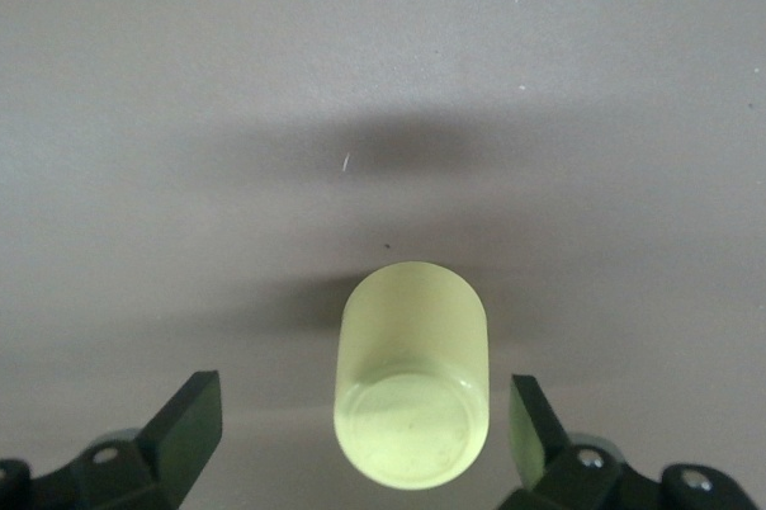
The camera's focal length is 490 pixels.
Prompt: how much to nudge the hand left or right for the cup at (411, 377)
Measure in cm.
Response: My estimate is 1.4 cm to the right.

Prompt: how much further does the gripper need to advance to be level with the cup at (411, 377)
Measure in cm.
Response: Looks like 0.6 cm.

